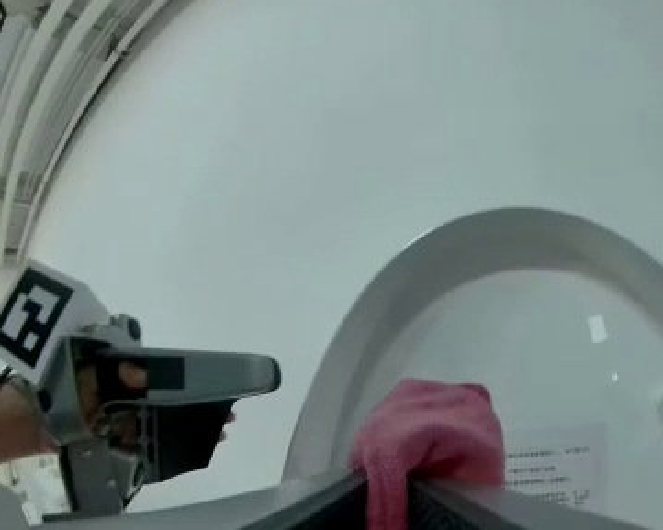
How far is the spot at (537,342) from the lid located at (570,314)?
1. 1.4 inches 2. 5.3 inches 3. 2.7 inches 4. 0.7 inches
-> 1
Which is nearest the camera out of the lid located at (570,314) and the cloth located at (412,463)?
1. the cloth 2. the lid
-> 1
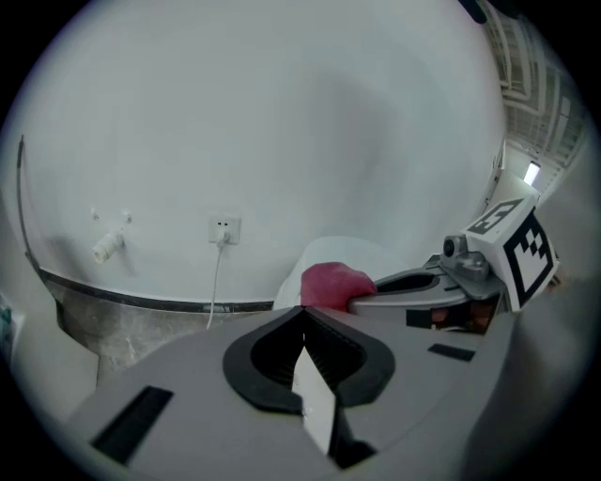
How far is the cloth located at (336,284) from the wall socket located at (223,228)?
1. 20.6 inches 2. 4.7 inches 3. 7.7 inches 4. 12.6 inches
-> 4
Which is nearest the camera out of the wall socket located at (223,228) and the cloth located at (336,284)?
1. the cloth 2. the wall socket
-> 1
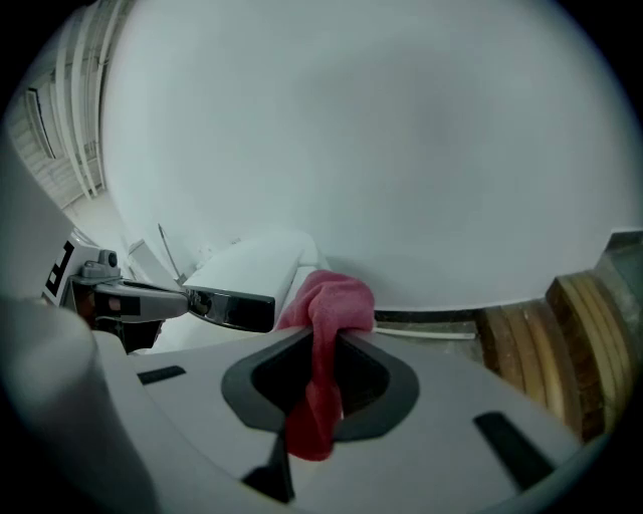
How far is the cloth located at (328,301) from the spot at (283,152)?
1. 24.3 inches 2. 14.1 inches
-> 2
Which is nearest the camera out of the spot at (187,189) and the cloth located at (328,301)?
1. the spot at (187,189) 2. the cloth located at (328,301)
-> 2
